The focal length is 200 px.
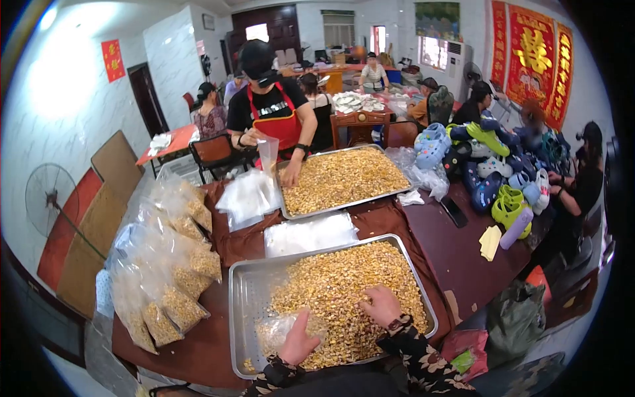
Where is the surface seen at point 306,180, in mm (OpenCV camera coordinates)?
(-15, -37, 901)

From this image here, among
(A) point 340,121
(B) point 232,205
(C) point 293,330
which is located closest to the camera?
(C) point 293,330

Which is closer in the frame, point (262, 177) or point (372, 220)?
point (372, 220)

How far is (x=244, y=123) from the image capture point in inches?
36.45

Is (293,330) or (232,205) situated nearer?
(293,330)

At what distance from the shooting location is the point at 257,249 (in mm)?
706

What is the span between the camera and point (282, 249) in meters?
0.681

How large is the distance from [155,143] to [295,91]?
255.8 centimetres

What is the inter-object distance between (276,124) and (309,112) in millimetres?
165

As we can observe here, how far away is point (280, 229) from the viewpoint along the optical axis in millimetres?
748

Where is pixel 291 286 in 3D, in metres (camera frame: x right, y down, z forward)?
(-0.055, 0.305, 0.585)

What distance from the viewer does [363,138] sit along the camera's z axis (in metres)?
1.472

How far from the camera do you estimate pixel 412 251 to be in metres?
0.633

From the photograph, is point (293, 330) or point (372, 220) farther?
point (372, 220)

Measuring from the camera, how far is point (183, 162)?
2.245 metres

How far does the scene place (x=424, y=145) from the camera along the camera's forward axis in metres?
0.994

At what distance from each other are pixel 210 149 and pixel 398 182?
1.739m

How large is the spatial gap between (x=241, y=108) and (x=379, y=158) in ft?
2.306

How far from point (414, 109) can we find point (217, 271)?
2.546 m

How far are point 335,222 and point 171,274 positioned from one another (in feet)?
2.099

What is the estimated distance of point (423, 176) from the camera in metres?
0.883

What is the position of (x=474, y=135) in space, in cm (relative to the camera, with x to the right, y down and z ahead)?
(84.8, -27.6, 76.2)

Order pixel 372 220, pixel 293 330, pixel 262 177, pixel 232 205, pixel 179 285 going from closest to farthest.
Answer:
1. pixel 293 330
2. pixel 179 285
3. pixel 372 220
4. pixel 232 205
5. pixel 262 177
